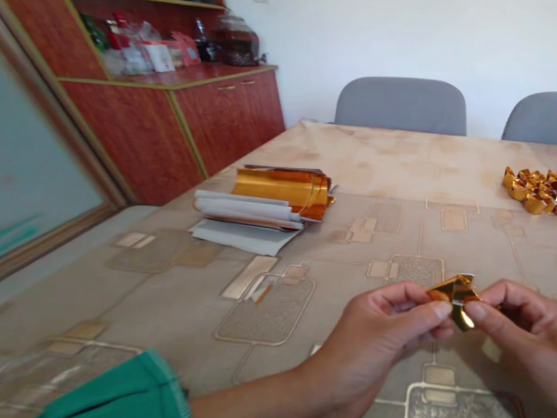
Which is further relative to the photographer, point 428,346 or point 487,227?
point 487,227

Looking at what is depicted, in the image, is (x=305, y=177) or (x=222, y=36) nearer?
(x=305, y=177)

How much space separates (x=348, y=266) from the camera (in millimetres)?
363

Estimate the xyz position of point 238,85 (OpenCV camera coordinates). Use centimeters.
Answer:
(-19.8, -76.4, 146.8)

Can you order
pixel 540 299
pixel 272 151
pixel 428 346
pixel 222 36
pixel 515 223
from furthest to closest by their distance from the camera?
pixel 222 36, pixel 272 151, pixel 515 223, pixel 428 346, pixel 540 299

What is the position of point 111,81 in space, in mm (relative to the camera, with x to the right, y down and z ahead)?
(-571, -626, 1315)

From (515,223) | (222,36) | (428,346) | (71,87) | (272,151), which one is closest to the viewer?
(428,346)

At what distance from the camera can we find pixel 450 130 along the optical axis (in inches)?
28.13

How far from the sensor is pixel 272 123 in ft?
6.249

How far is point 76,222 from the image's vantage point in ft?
6.033

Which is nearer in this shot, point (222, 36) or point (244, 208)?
point (244, 208)

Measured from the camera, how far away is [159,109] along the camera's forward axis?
51.04 inches

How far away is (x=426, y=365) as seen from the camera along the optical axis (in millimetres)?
253

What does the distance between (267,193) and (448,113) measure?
61.2 cm

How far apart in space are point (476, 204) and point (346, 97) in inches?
22.67

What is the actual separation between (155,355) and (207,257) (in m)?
0.132

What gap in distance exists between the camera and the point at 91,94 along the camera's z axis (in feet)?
4.587

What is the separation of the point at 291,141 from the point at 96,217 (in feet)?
4.631

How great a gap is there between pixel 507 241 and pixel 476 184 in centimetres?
17.7

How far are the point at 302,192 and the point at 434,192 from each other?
0.221 metres

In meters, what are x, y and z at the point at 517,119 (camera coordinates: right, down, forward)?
(0.632, -0.322, 0.608)

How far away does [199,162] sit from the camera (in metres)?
1.507

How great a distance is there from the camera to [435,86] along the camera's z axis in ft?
2.225
